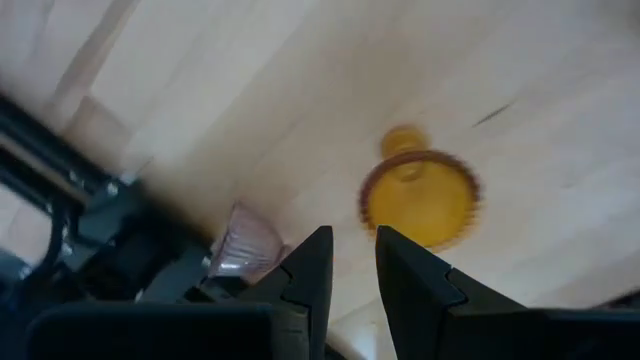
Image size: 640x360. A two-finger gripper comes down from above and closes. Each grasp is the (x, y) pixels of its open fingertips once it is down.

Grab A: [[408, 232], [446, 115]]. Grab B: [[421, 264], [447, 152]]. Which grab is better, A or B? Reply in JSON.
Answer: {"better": "A", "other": "finger_hits_object"}

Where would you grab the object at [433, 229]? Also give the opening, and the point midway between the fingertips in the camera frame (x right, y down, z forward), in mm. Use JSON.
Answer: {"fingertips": [[342, 198], [484, 158]], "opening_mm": 90, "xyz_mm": [55, -2, 204]}

